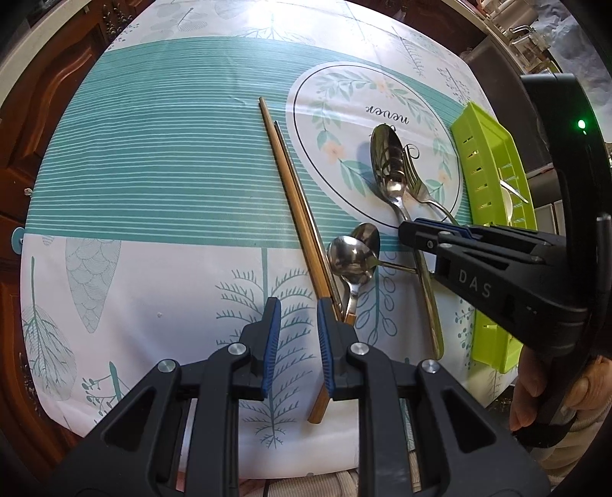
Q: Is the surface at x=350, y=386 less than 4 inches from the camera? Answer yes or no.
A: yes
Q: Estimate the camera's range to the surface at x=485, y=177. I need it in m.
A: approx. 0.181 meters
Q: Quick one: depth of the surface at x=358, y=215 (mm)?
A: approx. 170 millimeters
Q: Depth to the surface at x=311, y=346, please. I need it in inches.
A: approx. 5.7 inches
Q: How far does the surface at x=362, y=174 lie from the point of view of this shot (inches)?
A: approx. 7.0 inches
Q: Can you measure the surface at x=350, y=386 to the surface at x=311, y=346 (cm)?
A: approx. 8.5 centimeters
